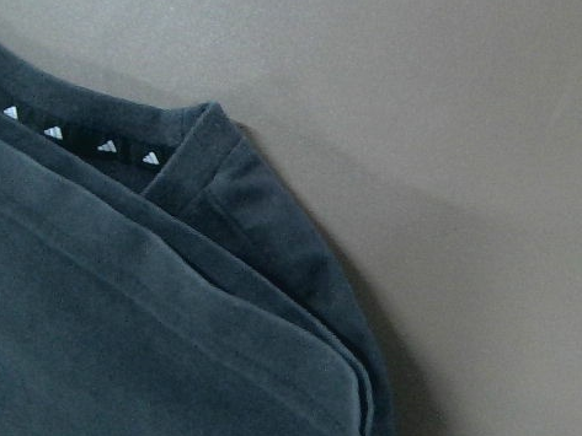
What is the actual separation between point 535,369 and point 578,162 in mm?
71

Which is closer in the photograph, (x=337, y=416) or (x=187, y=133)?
(x=337, y=416)

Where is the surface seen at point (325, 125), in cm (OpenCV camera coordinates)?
(1.2, -3.3, 20.2)

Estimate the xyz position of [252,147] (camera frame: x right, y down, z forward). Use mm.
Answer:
(-14, -26, 207)

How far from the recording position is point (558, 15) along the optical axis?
0.609ft

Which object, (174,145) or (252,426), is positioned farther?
(174,145)

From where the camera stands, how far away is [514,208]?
19.1 cm

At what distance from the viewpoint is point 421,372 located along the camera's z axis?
0.198 metres

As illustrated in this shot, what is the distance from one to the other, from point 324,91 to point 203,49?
48 millimetres

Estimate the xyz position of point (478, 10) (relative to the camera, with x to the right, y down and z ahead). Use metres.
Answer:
(0.064, -0.071, 0.190)

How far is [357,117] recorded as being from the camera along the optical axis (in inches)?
7.86

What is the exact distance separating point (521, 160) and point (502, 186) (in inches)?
0.42

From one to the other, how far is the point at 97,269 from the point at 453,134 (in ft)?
0.439

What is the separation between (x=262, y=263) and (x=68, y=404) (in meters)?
0.085

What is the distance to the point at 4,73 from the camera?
0.220 meters

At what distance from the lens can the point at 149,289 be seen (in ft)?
0.659

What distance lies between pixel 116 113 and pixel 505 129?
13.9cm

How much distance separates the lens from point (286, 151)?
0.205 metres

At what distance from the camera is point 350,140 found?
20.0 centimetres

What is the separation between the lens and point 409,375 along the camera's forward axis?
19.9cm
